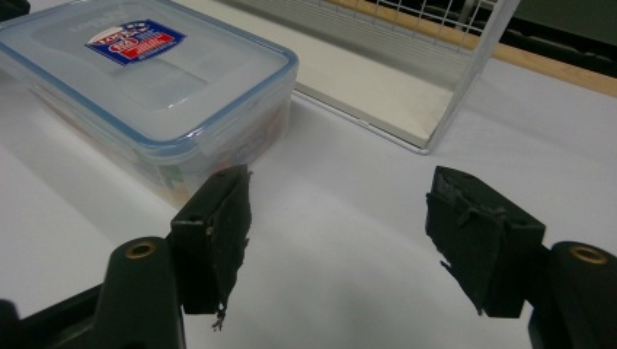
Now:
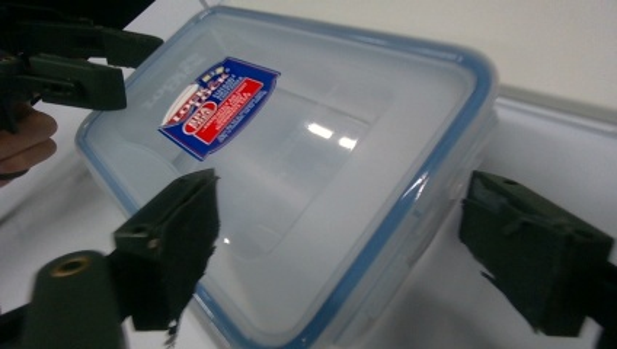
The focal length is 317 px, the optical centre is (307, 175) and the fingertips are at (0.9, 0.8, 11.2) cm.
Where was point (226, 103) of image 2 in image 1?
[145, 42]
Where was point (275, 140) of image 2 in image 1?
[178, 65]
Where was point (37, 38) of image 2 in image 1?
out of view
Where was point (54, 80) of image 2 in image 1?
out of view
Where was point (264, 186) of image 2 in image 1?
[168, 83]
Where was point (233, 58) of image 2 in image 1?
[153, 21]
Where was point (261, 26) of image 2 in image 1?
[175, 11]
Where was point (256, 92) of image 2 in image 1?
[169, 41]
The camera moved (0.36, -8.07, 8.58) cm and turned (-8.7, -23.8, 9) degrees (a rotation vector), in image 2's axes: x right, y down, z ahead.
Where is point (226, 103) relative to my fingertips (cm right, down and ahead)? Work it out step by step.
Same point in image 1: (145, 42)
Lens distortion: small
Without the rotation = (145, 42) rotated by (8.7, 23.8, -9) degrees = (263, 19)
Disparity in y = 19 - 103 = -84 px
Pixels from centre = 19 - 175 = -156 px
Depth = (focal length * move down - pixels from centre * move ahead) / disparity = (317 * (-8.07) - (-156) * 8.58) / (-84) = (-2558.19 - (-1338.48)) / (-84) = -1219.71 / (-84) = 14.5 cm
Right of the camera = (x - centre x) * depth / focal length = (226 - 307) * 14.5 / 317 = -3.7 cm
Down from the camera = (y - centre y) * depth / focal length = (103 - 175) * 14.5 / 317 = -3.3 cm
Offset = (right, down, depth) - fingertips = (-3.7, -3.3, 14.5) - (0.9, 0.8, 11.2) = (-4.6, -4.1, 3.3) cm
Is that point where the fingertips would close? no
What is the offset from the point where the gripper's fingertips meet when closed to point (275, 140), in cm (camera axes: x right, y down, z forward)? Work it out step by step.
Same point in image 1: (178, 65)
Lens distortion: small
Without the rotation = (178, 65) rotated by (8.7, 23.8, -9) degrees = (294, 31)
Disparity in y = 31 - 140 = -109 px
Pixels from centre = 31 - 175 = -144 px
Depth = (focal length * move down - pixels from centre * move ahead) / disparity = (317 * (-8.07) - (-144) * 8.58) / (-109) = (-2558.19 - (-1235.52)) / (-109) = -1322.67 / (-109) = 12.1 cm
Right of the camera = (x - centre x) * depth / focal length = (275 - 307) * 12.1 / 317 = -1.2 cm
Down from the camera = (y - centre y) * depth / focal length = (140 - 175) * 12.1 / 317 = -1.3 cm
Offset = (right, down, depth) - fingertips = (-1.2, -1.3, 12.1) - (0.9, 0.8, 11.2) = (-2.1, -2.1, 0.9) cm
Is that point where the fingertips would close? maybe
